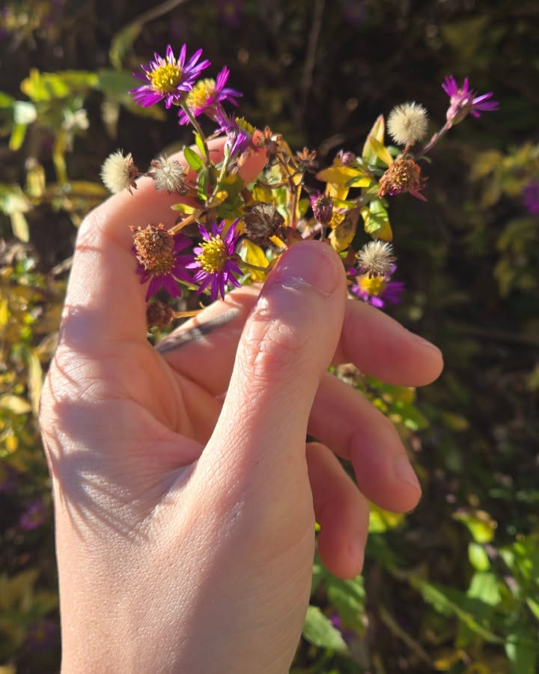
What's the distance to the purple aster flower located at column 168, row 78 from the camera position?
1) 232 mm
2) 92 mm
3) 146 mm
1) 232 mm
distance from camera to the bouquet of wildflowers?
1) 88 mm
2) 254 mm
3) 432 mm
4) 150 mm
2) 254 mm
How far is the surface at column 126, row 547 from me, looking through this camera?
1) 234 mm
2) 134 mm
1) 234 mm
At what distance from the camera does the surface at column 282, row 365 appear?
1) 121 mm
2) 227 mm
2) 227 mm
